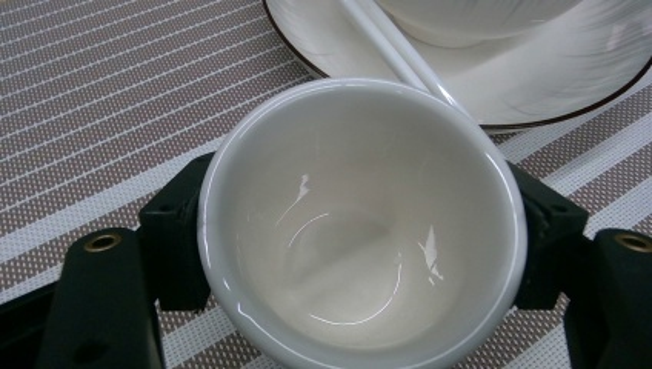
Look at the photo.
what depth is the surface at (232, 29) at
approximately 18.3 centimeters
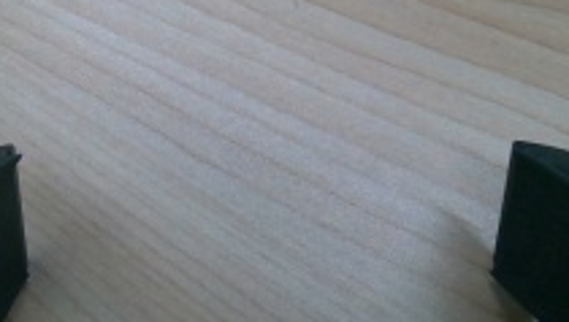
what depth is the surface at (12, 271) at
approximately 8.7 centimeters
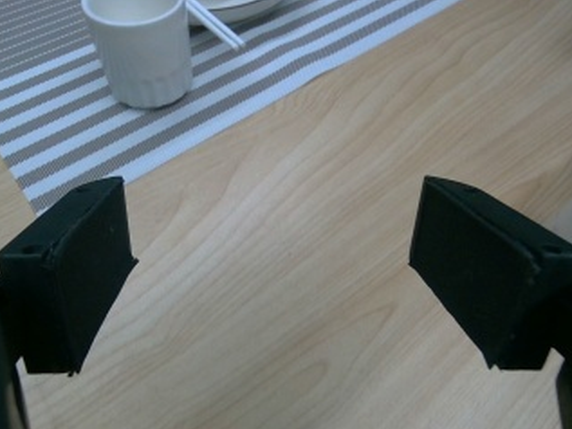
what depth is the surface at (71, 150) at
approximately 24.8 centimeters
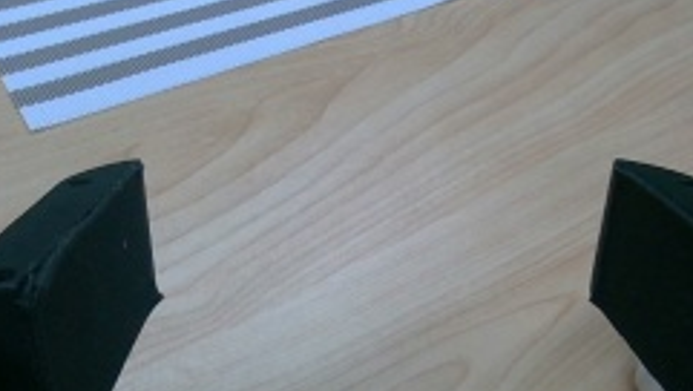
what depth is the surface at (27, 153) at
approximately 21.8 centimeters
